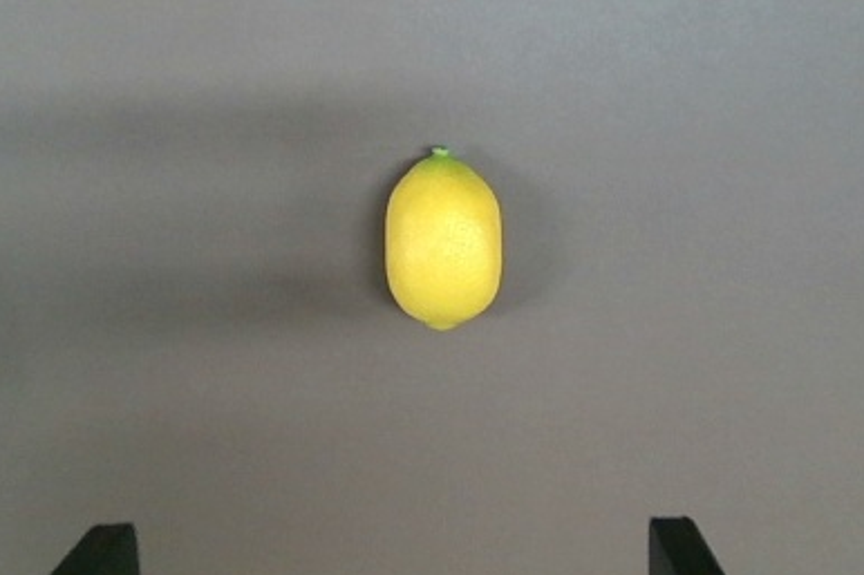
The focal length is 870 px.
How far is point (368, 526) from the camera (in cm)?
51.6
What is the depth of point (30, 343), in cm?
49.1
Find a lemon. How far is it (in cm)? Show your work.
Position in the image: (444, 218)
Opposite edges: (443, 148), (443, 330)
Span in the image = 330 - 148 = 182 px
True span ≈ 9.3 cm
Distance from the camera = focal length · true span / span in the image = 870 · 9.3 / 182 = 44.5 cm
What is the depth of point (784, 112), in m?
0.466
